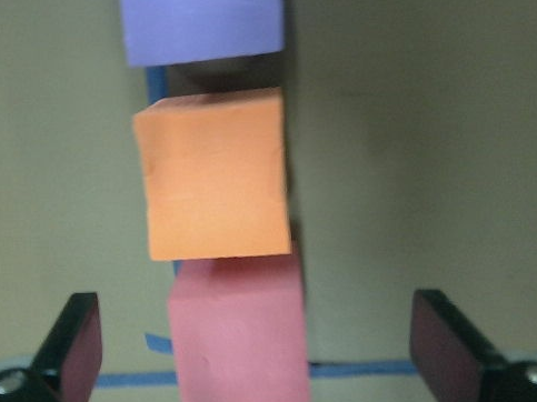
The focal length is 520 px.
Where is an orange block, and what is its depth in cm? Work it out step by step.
Position in the image: (212, 148)
Edge pixels: (144, 179), (283, 170)
Span in the image = √((283 - 144)² + (179 - 170)²) = 139 px
Actual span ≈ 5.3 cm
Distance from the camera = focal length × actual span / span in the image = 520 × 5.3 / 139 = 19.8 cm
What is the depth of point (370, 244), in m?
0.271
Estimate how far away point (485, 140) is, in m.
0.251
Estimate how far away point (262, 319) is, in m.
0.210
